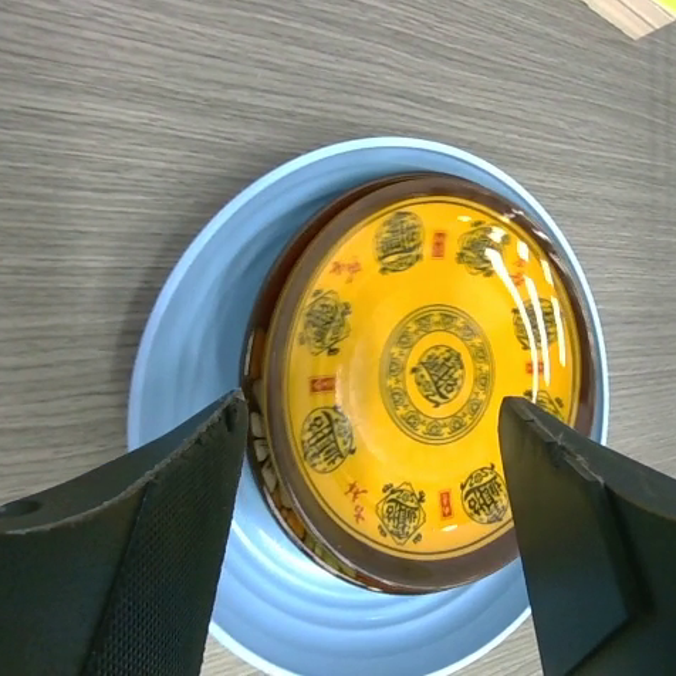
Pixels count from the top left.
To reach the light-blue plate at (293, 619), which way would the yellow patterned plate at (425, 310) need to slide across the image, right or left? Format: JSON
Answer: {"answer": "left"}
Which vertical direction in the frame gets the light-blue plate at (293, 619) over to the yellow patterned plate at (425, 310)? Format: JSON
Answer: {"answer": "up"}
